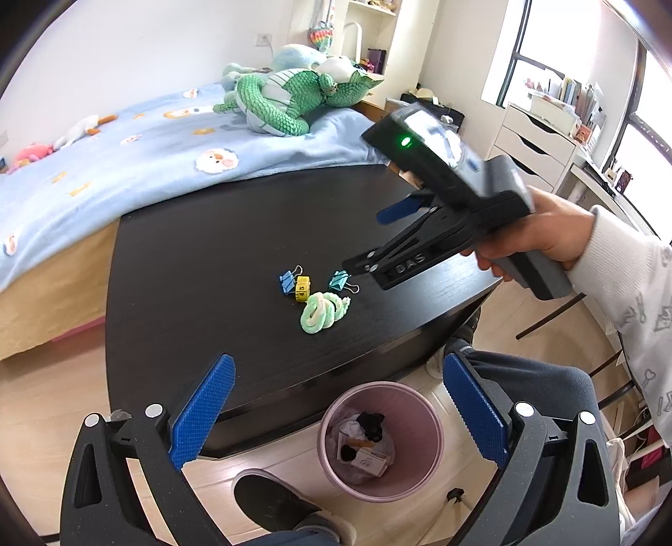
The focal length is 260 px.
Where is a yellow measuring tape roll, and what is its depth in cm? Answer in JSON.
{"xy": [301, 288], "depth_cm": 27.5}
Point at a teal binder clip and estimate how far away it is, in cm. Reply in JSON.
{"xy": [339, 280], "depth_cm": 30.2}
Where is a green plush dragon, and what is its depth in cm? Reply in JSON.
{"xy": [294, 101], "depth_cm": 48.2}
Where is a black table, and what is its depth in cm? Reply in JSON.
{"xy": [202, 235], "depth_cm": 32.8}
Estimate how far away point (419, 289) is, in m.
0.33
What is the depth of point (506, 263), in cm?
18.1
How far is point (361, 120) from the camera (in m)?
0.55
